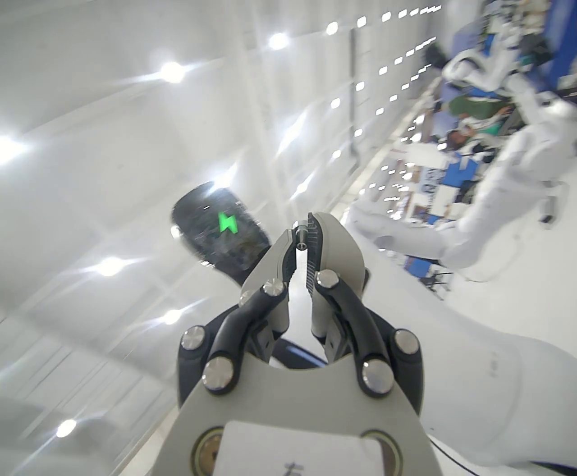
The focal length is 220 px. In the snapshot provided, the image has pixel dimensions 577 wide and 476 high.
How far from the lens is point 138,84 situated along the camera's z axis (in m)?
2.641

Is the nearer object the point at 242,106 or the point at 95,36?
the point at 95,36

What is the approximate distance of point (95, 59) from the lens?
2254 millimetres

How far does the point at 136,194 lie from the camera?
10.242ft

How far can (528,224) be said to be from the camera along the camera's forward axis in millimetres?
2328

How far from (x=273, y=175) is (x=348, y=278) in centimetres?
473.9

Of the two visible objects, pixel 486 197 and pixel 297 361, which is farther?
pixel 486 197

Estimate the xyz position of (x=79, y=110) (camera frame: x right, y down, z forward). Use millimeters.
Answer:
(-2689, -1436, 2375)

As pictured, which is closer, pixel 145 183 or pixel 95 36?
pixel 95 36

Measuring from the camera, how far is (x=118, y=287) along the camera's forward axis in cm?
335.4

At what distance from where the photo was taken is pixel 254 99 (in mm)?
3786

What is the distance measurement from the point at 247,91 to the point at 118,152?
2242 millimetres

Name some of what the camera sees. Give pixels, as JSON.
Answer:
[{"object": "small metal pin", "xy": [300, 240]}]

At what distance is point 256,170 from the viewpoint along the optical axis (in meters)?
4.348

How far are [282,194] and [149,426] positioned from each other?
585.8 centimetres

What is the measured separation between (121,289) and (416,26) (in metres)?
9.529

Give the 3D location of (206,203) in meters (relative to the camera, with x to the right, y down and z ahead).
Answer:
(-0.197, -0.052, 0.466)

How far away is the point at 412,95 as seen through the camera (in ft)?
22.403
